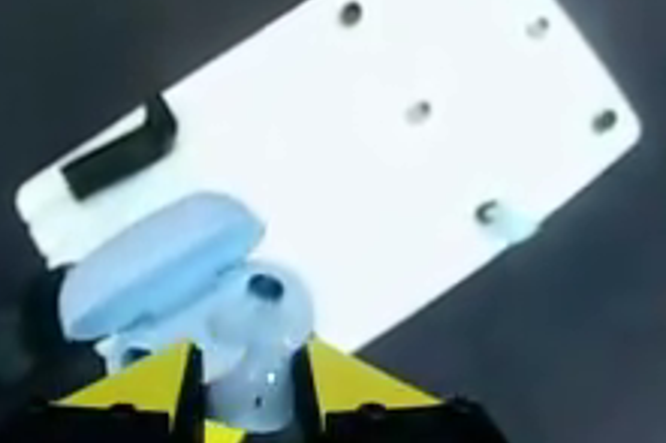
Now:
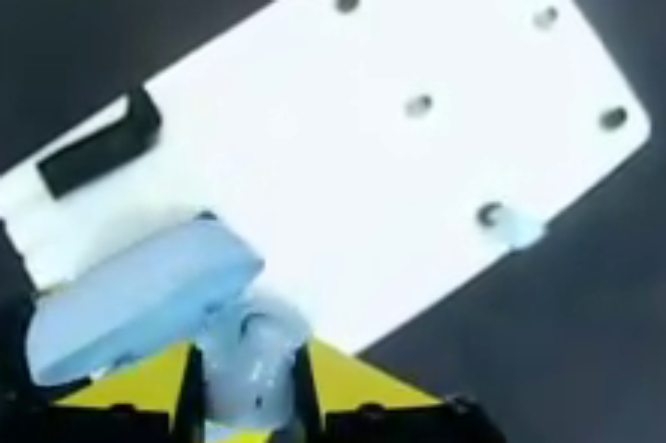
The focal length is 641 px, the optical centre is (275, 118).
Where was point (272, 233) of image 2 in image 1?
[286, 226]
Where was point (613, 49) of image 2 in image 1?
[604, 57]
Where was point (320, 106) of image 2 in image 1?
[326, 114]
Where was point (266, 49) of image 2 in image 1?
[275, 61]
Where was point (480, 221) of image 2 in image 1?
[478, 218]
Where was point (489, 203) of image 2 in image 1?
[486, 201]
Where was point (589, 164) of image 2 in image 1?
[581, 165]
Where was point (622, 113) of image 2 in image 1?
[611, 116]
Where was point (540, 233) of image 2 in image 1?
[535, 231]
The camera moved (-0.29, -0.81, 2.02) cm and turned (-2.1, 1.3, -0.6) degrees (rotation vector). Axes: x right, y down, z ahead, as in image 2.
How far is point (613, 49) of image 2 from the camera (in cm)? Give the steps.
Match in image 1: (604, 57)
Lens distortion: too large to triangulate
Depth by eye ≈ 29.5 cm
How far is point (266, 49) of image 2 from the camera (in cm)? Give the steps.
Match in image 1: (275, 61)
Lens distortion: small
Corrected for the turn = (275, 61) rotated by (2.1, -1.3, 0.6) degrees = (261, 37)
Parallax in y = 37 - 49 = -12 px
Pixels from centre = 37 - 118 = -81 px
Depth = (focal length × move down - pixels from centre × move ahead) / parallax = (641 × (-0.81) - (-81) × 2.02) / (-12) = (-519.21 - (-163.62)) / (-12) = -355.59 / (-12) = 29.6 cm
